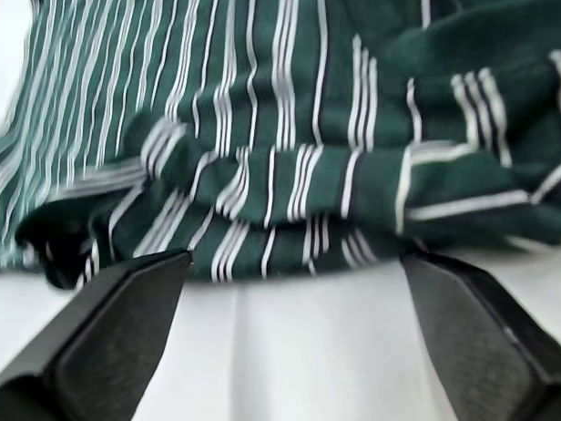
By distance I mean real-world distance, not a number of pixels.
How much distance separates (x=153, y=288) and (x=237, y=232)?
2.45 inches

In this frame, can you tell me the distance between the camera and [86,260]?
0.498 feet

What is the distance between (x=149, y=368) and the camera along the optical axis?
71 millimetres

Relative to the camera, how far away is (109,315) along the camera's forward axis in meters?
0.058

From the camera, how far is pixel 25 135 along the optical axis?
11.41 inches

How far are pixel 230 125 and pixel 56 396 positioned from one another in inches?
4.93

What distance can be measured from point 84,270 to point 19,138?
241 millimetres

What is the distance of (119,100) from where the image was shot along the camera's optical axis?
0.210 meters

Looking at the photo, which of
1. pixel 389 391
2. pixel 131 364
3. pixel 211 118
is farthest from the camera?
pixel 211 118

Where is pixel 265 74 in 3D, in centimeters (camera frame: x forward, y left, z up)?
(13.4, 0.7, 6.4)

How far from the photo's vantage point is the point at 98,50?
0.797 ft

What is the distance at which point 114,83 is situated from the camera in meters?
0.219

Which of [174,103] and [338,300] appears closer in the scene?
[338,300]

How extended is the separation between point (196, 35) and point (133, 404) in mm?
188

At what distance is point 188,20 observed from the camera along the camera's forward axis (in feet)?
0.597

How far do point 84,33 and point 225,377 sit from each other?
12.42 inches

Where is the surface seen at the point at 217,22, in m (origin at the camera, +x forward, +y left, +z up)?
(0.166, 0.036, 0.107)

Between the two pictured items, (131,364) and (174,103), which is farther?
(174,103)

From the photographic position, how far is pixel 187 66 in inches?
6.83

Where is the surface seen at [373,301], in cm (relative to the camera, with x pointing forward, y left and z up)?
(10.6, -3.7, -3.6)

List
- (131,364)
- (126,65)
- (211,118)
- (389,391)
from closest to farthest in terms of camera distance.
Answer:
1. (131,364)
2. (389,391)
3. (211,118)
4. (126,65)

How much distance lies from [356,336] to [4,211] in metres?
0.339

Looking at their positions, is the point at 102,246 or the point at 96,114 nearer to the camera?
the point at 102,246
